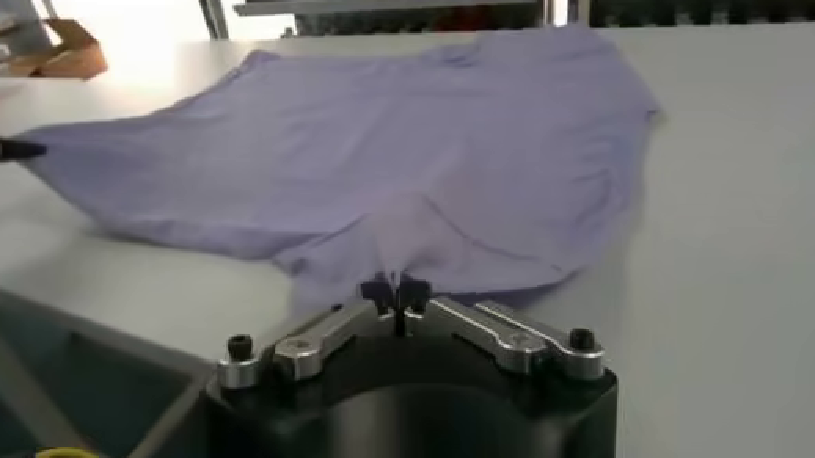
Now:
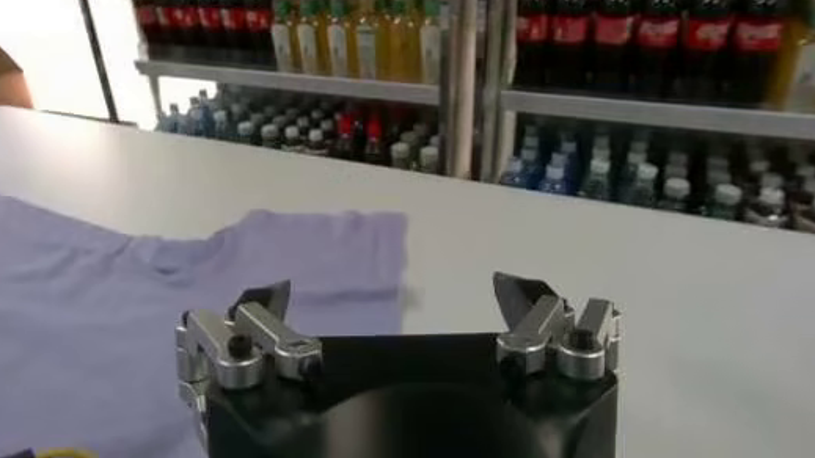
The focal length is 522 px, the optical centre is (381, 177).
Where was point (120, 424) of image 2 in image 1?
[455, 169]
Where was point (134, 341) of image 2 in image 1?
[427, 137]
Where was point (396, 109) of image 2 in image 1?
[481, 16]
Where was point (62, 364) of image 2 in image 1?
[387, 153]
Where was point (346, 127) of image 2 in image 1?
hidden
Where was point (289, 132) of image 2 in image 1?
hidden
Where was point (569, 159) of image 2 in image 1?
hidden
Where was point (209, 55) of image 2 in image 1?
out of view
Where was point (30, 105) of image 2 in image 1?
[109, 74]
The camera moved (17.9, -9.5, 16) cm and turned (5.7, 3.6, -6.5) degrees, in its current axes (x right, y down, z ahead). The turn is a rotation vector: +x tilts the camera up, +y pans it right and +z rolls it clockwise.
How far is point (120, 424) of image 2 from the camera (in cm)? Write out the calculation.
In image 1: (455, 169)
Lens distortion: small
Corrected for the turn = (455, 169) rotated by (-5.7, -3.6, 6.5) degrees = (420, 227)
Shift in x = 420 - 120 = 300 px
Pixels from centre = 420 - 381 = 39 px
Depth = (focal length * move right - pixels from centre * move ahead) / shift = (522 * 17.9 - 39 * 16) / 300 = (9343.8 - 624) / 300 = 8719.8 / 300 = 29.1 cm
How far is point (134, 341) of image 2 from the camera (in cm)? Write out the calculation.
In image 1: (427, 137)
Lens distortion: small
Corrected for the turn = (427, 137) rotated by (-5.7, -3.6, 6.5) degrees = (395, 193)
Shift in x = 395 - 134 = 261 px
Pixels from centre = 395 - 381 = 14 px
Depth = (focal length * move right - pixels from centre * move ahead) / shift = (522 * 17.9 - 14 * 16) / 261 = (9343.8 - 224) / 261 = 9119.8 / 261 = 34.9 cm
